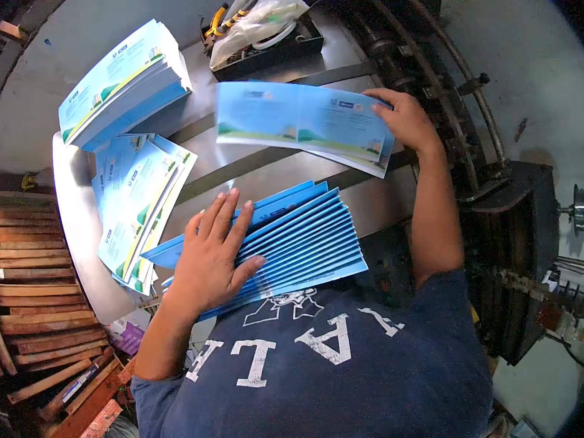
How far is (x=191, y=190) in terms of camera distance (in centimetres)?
41.0

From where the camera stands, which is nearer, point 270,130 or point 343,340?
point 343,340

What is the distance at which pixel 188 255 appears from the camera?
275 millimetres

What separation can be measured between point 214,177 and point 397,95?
1.151ft

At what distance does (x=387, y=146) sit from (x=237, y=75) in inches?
12.44

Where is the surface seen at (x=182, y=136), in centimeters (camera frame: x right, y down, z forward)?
(-22.6, -17.1, 40.3)

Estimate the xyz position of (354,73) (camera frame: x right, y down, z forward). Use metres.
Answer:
(0.134, -0.308, 0.392)

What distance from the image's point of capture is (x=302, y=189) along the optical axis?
306 millimetres

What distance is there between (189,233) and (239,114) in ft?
0.74

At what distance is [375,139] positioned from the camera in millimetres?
361

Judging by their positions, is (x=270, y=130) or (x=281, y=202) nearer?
(x=281, y=202)

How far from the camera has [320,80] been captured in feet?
1.30

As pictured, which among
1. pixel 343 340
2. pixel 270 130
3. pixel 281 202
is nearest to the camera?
pixel 343 340

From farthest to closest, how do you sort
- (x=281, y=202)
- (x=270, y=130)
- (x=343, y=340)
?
(x=270, y=130) → (x=281, y=202) → (x=343, y=340)

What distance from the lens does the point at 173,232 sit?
16.35 inches

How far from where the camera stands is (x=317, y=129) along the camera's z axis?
0.37 m

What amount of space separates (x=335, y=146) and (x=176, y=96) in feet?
1.11

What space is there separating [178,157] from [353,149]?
0.34 metres

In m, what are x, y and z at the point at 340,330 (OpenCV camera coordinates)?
(0.051, 0.115, 0.209)

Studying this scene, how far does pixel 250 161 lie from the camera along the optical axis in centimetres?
40.3

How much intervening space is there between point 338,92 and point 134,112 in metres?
0.42

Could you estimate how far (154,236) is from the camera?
41.0 cm
